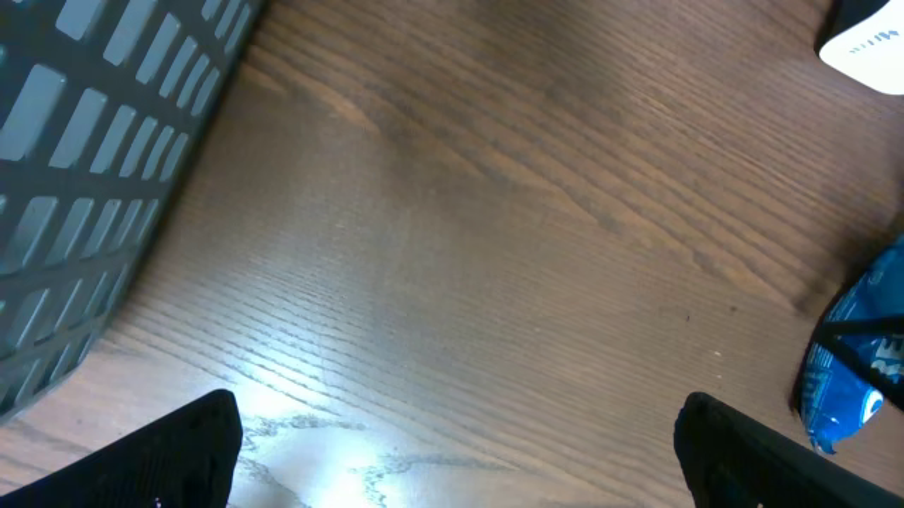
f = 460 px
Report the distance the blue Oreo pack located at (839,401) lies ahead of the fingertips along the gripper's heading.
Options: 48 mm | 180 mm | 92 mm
180 mm
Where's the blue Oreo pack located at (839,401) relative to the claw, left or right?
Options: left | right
right
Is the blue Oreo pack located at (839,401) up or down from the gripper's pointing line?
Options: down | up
down
